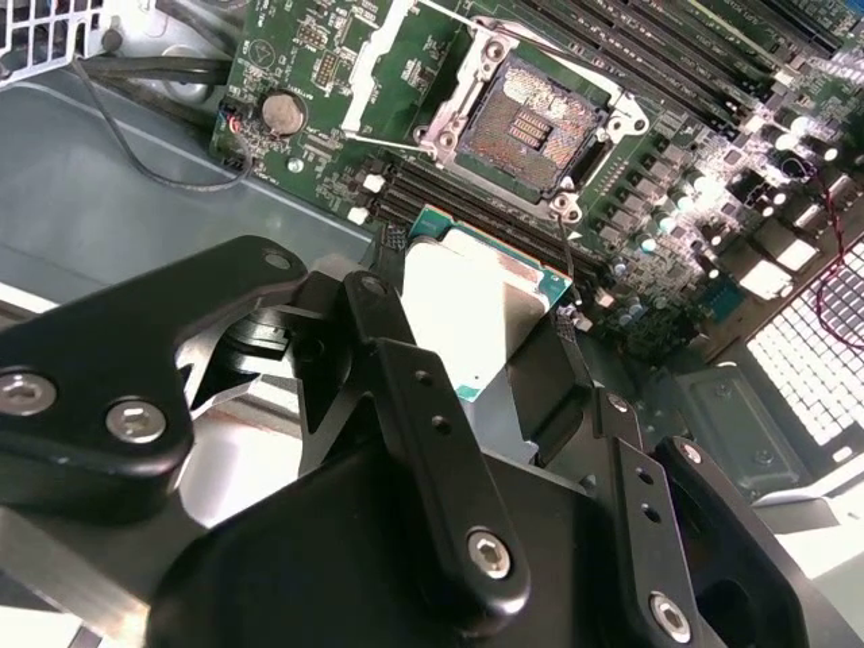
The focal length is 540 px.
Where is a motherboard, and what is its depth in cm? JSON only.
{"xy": [672, 135], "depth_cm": 26.9}
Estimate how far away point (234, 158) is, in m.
0.277
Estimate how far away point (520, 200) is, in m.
0.290
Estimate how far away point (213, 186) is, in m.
0.255
